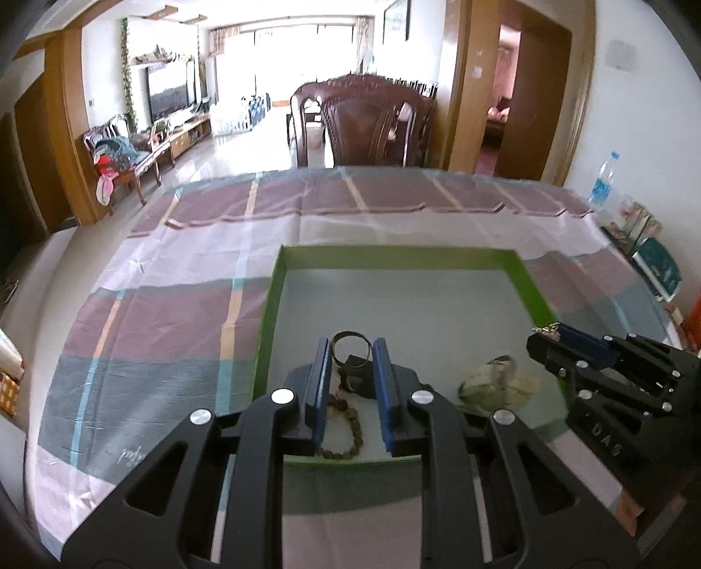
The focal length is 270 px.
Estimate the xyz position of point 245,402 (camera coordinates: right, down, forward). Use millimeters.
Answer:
(-98, 116, 218)

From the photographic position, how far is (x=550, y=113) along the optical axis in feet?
5.88

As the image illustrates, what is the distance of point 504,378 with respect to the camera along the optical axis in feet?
0.60

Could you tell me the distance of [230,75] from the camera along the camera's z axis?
12.062ft

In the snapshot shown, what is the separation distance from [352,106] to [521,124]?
271.2cm

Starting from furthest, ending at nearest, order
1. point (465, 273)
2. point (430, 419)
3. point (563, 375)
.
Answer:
point (465, 273) → point (563, 375) → point (430, 419)

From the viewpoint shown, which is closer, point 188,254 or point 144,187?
point 188,254

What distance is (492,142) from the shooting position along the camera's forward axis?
334.4cm

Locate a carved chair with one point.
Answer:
[373,123]

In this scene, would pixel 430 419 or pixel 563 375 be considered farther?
pixel 563 375

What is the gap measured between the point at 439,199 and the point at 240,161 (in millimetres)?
2898

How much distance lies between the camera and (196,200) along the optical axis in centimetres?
48.1

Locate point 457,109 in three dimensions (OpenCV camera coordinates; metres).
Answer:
(0.842, -1.327, 1.707)

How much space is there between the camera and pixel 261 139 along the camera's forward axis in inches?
132.00

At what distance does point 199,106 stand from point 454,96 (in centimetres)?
435.8

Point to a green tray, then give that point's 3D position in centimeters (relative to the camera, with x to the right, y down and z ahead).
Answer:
(394,256), at (4.7, -2.2, 28.4)

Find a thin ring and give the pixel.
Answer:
(349,346)

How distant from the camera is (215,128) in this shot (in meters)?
3.64

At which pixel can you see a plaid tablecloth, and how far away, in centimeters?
[175, 315], 28.2 centimeters

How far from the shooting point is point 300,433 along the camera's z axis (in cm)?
6.6

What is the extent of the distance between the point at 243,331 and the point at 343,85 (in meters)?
0.81
